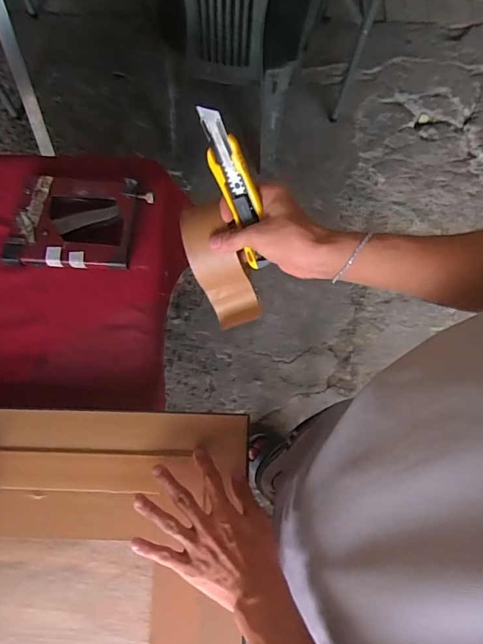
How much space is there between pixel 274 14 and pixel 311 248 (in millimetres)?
1245

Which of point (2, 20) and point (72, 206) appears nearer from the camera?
point (72, 206)

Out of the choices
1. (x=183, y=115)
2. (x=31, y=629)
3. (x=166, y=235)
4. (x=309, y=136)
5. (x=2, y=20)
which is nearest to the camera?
(x=31, y=629)

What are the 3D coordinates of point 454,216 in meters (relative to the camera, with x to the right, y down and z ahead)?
(0.746, -0.370, 1.534)

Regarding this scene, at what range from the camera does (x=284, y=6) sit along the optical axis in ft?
4.190

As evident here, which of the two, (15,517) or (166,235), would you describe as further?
(166,235)

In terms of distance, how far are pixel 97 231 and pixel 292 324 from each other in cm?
87.0

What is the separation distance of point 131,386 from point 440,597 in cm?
40.2

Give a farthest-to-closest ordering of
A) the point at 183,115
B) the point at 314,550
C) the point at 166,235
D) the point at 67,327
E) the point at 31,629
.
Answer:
the point at 183,115 > the point at 166,235 > the point at 67,327 > the point at 31,629 > the point at 314,550

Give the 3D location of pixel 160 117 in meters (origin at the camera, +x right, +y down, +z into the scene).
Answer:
(-0.284, -0.720, 1.533)

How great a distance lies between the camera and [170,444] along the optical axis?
497 mm

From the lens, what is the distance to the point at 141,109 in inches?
59.98

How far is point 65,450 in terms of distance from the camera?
492mm

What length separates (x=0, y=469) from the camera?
0.481 m

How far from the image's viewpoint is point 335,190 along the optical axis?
1.523 meters

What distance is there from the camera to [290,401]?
51.31 inches

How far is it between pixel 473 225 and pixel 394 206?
295mm

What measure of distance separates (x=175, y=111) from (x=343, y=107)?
2.179 ft

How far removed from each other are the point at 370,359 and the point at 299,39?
1028 millimetres

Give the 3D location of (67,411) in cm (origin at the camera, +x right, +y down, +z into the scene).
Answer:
(-20.4, 10.5, 50.3)

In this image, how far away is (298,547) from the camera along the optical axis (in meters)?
0.427

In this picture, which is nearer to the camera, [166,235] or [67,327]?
[67,327]

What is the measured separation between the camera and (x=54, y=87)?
1518mm
